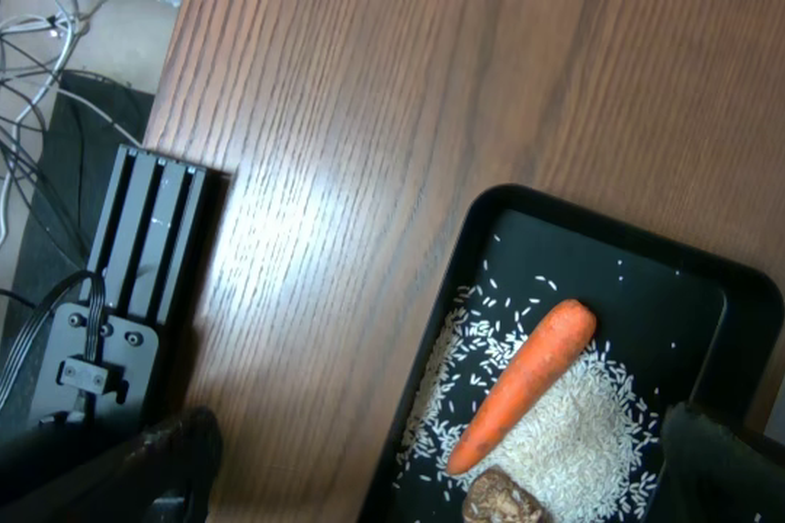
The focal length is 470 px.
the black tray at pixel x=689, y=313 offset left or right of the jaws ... Right: 16 centimetres
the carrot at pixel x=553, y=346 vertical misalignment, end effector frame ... Down: 9 centimetres
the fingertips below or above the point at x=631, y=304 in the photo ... Below
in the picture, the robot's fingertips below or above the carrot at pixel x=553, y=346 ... Below
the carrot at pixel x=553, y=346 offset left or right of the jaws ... Right: 7 centimetres
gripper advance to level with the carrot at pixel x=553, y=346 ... 16 centimetres
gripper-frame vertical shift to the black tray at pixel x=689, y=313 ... Down: 9 centimetres
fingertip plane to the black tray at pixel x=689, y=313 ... 18 centimetres
